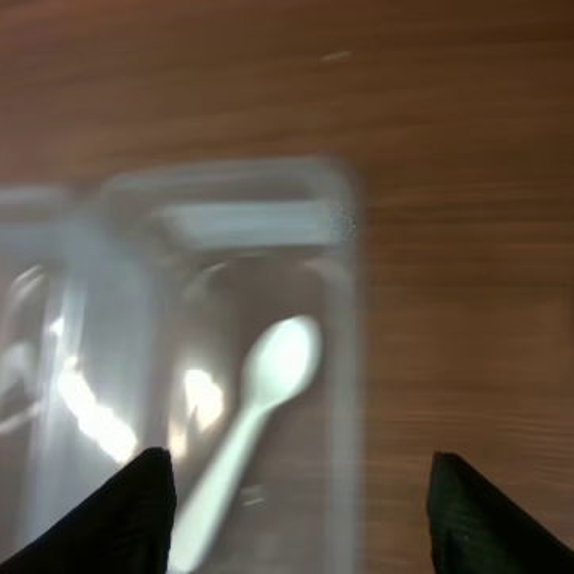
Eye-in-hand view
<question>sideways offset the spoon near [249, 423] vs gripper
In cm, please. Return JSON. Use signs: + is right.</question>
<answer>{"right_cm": -3.1}</answer>
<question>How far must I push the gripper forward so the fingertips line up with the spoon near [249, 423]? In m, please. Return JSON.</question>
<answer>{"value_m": 0.171}</answer>
